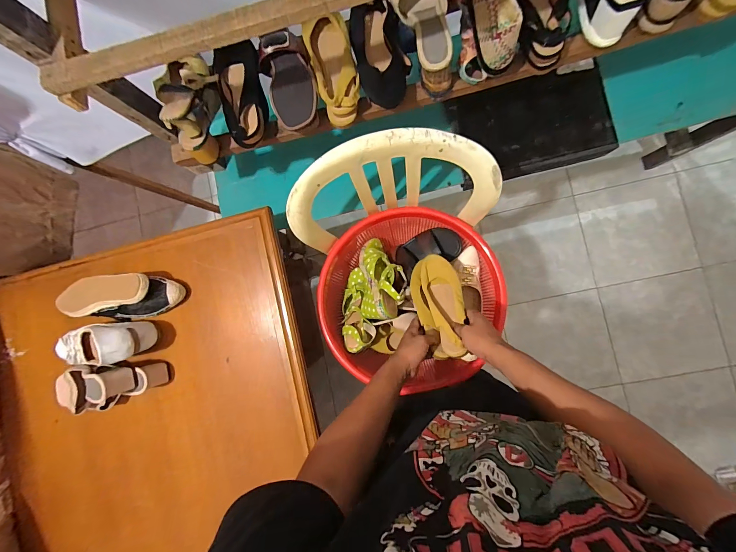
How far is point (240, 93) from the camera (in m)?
0.59
